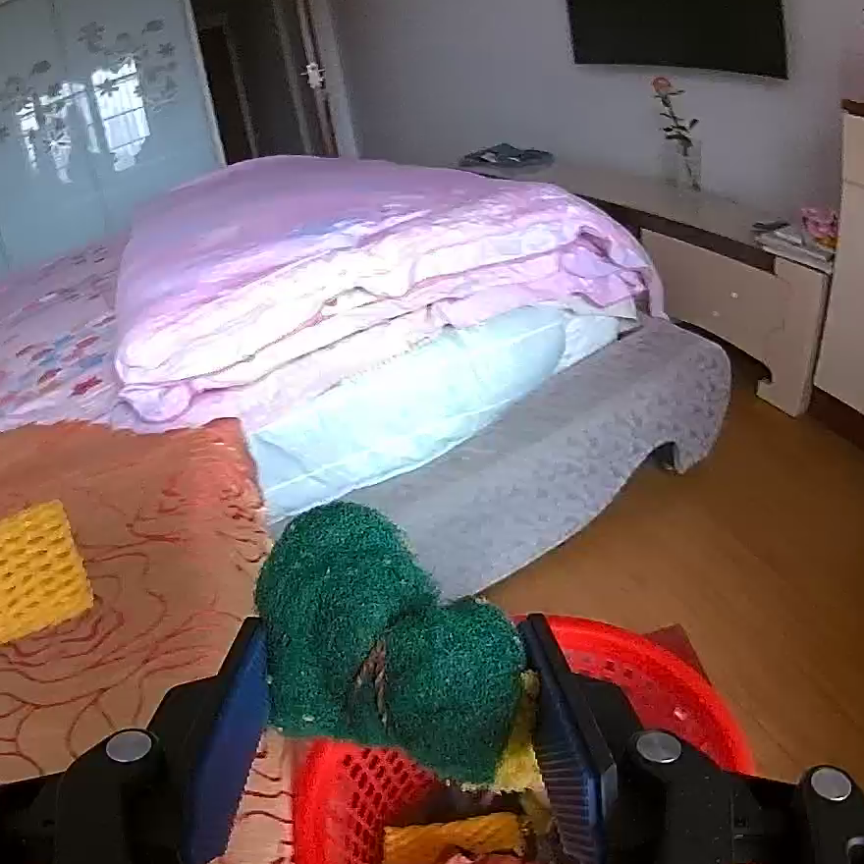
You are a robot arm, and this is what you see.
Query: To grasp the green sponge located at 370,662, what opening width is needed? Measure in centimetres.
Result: about 5.1 centimetres
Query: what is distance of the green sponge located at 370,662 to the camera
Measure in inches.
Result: about 4.1 inches
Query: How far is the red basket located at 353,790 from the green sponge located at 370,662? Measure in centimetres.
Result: about 21.2 centimetres
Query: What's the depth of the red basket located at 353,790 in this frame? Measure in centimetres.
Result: about 27.8 centimetres
